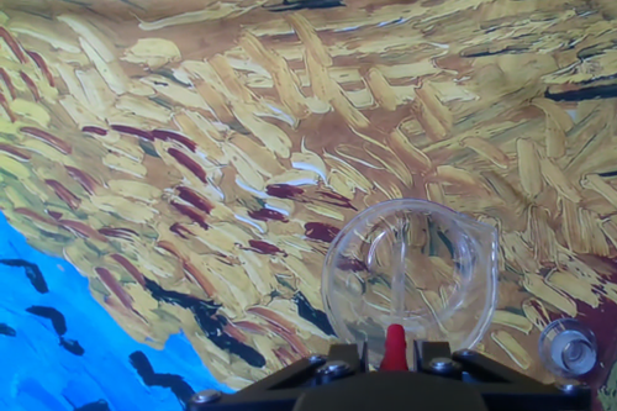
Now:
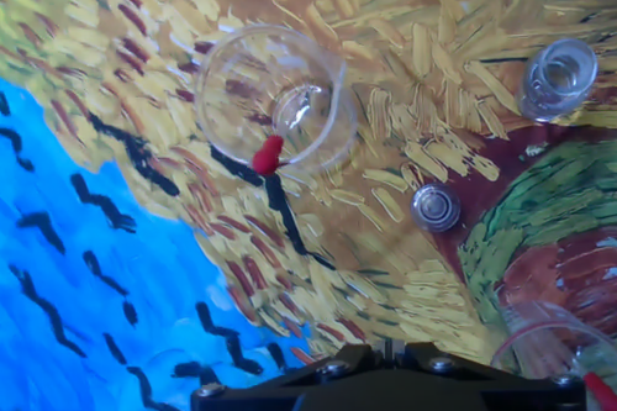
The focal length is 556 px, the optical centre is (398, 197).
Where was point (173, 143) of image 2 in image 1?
[251, 304]
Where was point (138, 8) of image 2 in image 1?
[193, 150]
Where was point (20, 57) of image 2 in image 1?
[53, 221]
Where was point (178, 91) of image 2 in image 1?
[251, 243]
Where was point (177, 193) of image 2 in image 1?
[262, 362]
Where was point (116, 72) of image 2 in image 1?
[173, 227]
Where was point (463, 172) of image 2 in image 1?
[594, 303]
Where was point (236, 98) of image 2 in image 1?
[318, 243]
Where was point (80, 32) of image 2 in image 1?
[124, 185]
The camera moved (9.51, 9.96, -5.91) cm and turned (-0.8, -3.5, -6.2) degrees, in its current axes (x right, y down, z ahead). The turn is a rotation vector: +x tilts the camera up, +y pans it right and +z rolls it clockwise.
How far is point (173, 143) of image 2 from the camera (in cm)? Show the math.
Same point in image 1: (251, 304)
Lens distortion: small
Corrected for the turn = (251, 304) rotated by (0.8, 3.5, 6.2) degrees = (277, 280)
Disparity in y = 280 - 143 = 137 px
Pixels from centre = 280 - 197 = 83 px
Depth = (focal length * move down - pixels from centre * move ahead) / disparity = (556 * 9.96 - 83 * (-5.91)) / 137 = (5537.76 - (-490.53)) / 137 = 6028.29 / 137 = 44.0 cm
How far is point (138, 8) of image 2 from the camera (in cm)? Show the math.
Same point in image 1: (193, 150)
Lens distortion: small
Corrected for the turn = (193, 150) rotated by (0.8, 3.5, 6.2) degrees = (237, 124)
Disparity in y = 124 - 8 = 116 px
Pixels from centre = 124 - 197 = -73 px
Depth = (focal length * move down - pixels from centre * move ahead) / disparity = (556 * 9.96 - (-73) * (-5.91)) / 116 = (5537.76 - 431.43) / 116 = 5106.33 / 116 = 44.0 cm
